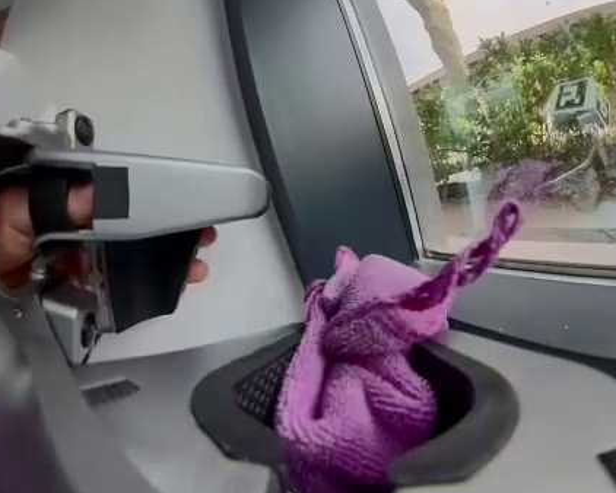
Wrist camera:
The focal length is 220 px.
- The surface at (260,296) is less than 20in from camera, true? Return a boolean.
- True
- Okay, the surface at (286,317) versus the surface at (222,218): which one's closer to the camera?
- The surface at (222,218).
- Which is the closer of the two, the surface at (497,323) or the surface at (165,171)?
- The surface at (165,171).
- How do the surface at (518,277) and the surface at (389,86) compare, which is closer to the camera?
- The surface at (518,277).
